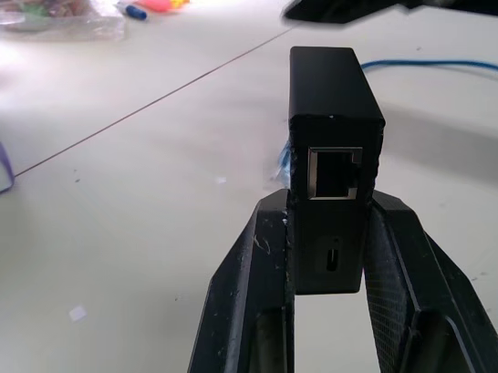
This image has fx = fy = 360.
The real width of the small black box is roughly 1.9cm.
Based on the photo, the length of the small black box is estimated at 7.0cm.
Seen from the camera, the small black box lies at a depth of 7.7cm.
